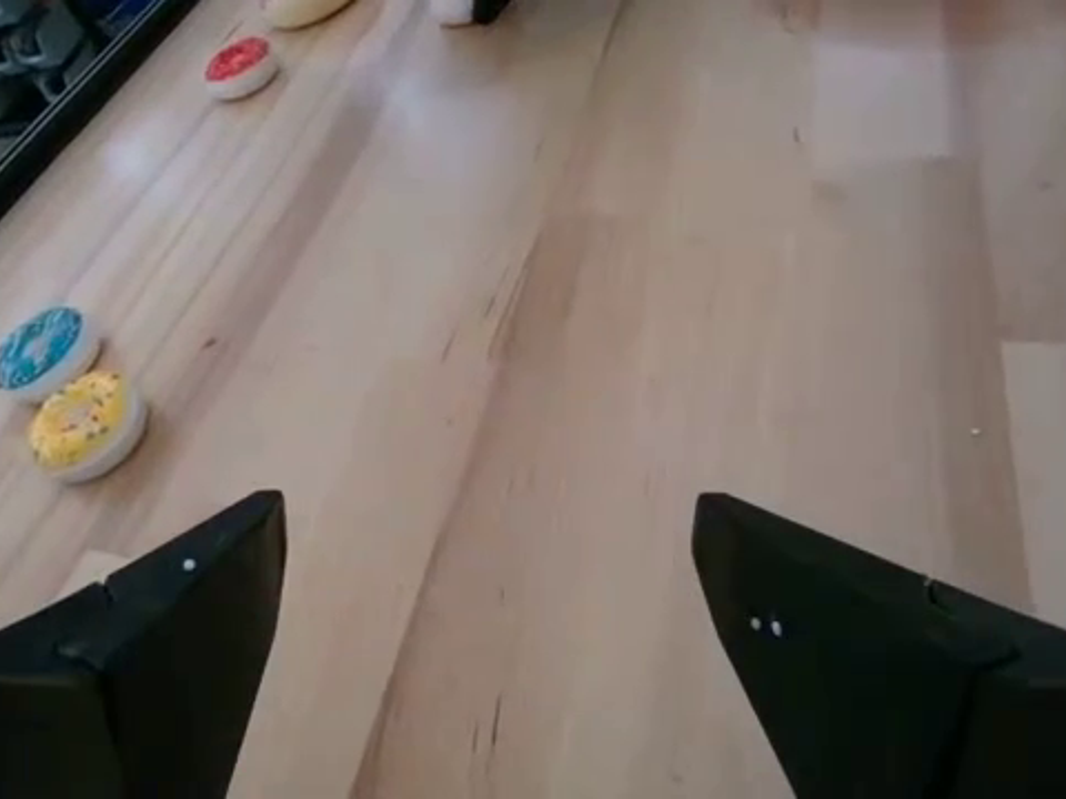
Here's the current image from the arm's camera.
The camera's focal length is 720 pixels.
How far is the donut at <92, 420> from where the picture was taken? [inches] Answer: 10.6 inches
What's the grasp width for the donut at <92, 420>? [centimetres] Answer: 4.3 centimetres
